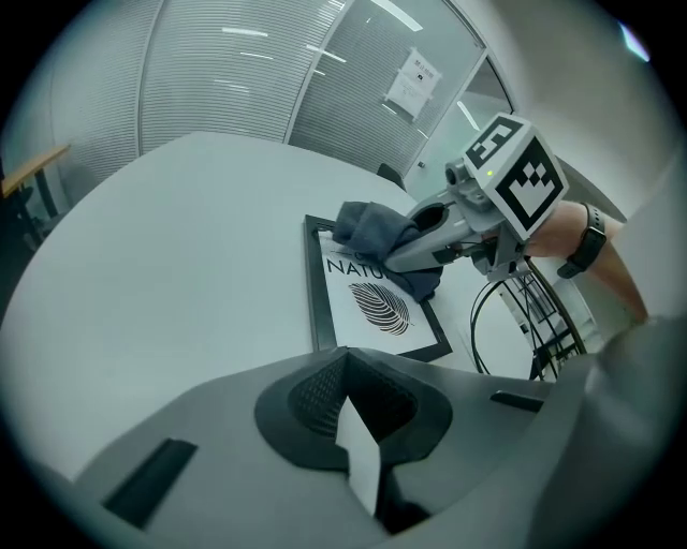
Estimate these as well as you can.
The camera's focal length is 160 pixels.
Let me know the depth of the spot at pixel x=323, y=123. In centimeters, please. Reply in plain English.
In this image, the depth of the spot at pixel x=323, y=123 is roughly 87.5 cm.
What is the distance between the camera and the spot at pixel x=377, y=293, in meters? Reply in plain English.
The range from the camera to the spot at pixel x=377, y=293 is 0.172 m.
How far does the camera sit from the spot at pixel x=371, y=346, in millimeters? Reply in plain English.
The depth of the spot at pixel x=371, y=346 is 127 mm.
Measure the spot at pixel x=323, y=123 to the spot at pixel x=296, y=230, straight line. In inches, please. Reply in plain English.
In the real scene, the spot at pixel x=323, y=123 and the spot at pixel x=296, y=230 are separated by 47.1 in, point to point.
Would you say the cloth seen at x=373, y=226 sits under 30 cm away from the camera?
Yes.
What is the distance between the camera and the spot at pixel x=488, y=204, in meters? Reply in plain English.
The spot at pixel x=488, y=204 has a depth from the camera of 0.107 m.
